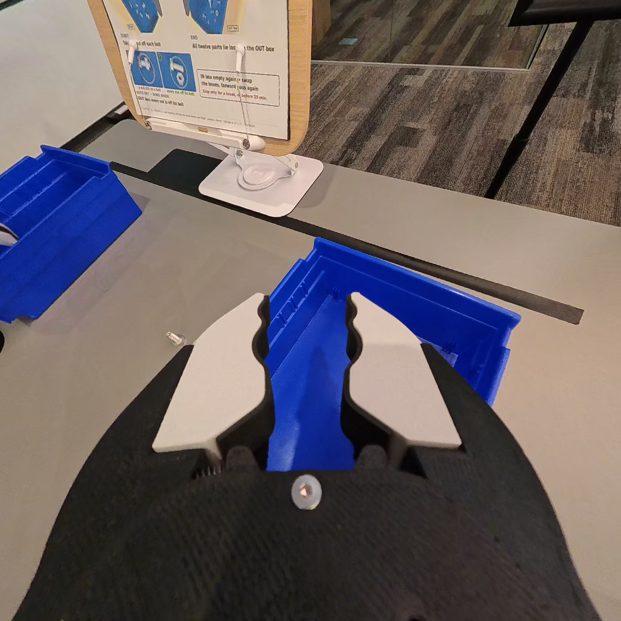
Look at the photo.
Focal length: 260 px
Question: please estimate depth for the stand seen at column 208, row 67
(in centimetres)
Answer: 32.3

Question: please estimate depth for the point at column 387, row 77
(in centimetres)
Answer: 207.2

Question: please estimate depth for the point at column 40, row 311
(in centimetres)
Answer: 44.0

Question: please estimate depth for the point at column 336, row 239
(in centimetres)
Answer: 42.9

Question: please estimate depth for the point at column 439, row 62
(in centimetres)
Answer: 205.6

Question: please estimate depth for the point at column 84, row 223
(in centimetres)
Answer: 44.5

